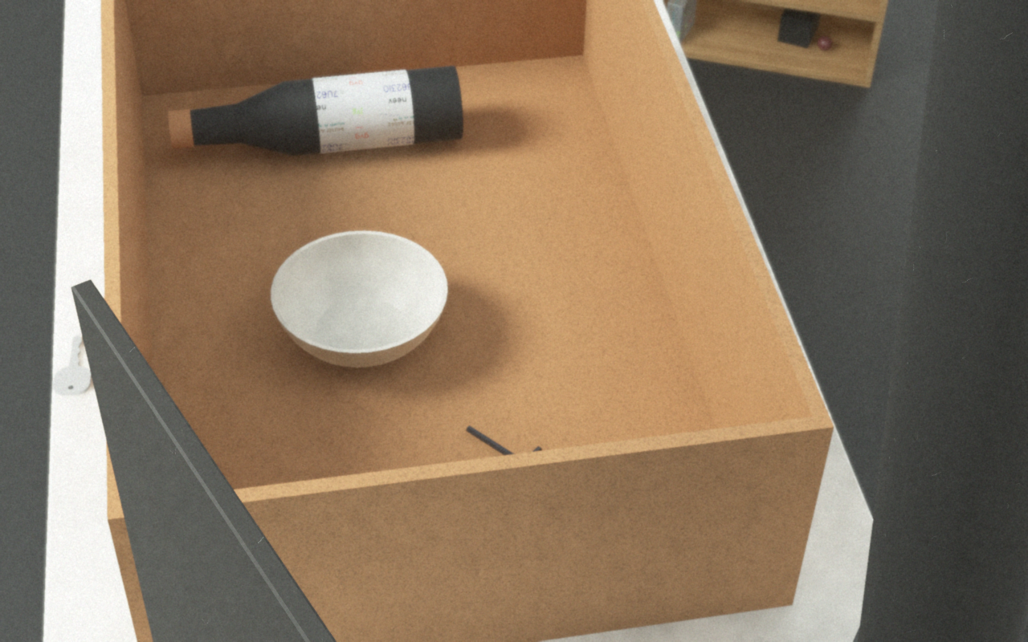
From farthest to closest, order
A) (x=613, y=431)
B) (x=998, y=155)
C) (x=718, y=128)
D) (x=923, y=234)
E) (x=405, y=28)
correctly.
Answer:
(x=718, y=128) > (x=405, y=28) > (x=613, y=431) > (x=923, y=234) > (x=998, y=155)

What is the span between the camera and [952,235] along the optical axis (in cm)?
54.2

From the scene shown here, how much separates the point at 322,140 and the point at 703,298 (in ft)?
1.172

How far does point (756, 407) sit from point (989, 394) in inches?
18.75

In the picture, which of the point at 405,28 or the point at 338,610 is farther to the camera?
the point at 405,28

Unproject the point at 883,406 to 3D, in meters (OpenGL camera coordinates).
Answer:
(0.512, -0.118, -2.313)

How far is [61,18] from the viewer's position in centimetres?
293.0

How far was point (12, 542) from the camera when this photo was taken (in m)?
2.119

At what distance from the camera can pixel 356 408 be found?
3.813ft

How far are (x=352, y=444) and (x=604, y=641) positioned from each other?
227 millimetres

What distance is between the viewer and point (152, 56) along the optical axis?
1.383 m

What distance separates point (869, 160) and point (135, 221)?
1740 millimetres

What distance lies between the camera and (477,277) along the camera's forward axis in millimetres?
1259

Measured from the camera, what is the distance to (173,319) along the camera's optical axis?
1.221 m

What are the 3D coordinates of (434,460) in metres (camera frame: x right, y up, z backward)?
(-0.054, -0.094, -1.131)

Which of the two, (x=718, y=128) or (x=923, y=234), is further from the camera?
(x=718, y=128)

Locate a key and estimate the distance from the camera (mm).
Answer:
[72,374], 1180 mm

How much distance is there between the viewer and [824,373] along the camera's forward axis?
2356 millimetres
